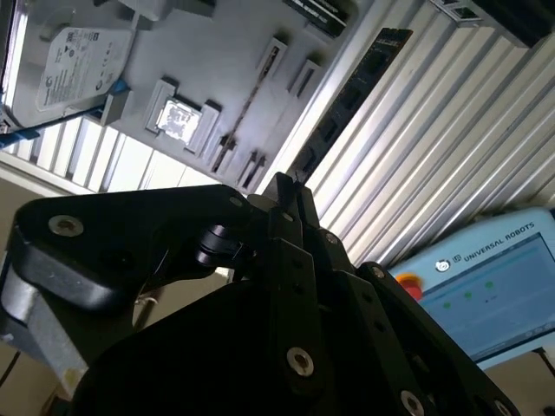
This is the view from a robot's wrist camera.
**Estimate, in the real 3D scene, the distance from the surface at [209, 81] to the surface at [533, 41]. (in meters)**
0.254 m

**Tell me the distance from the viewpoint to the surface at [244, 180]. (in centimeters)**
36.3 cm

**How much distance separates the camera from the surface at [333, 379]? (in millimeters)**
64 mm

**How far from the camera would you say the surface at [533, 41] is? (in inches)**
7.7 in

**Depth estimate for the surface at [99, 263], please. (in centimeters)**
6.7 cm

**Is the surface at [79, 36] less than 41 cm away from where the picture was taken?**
Yes

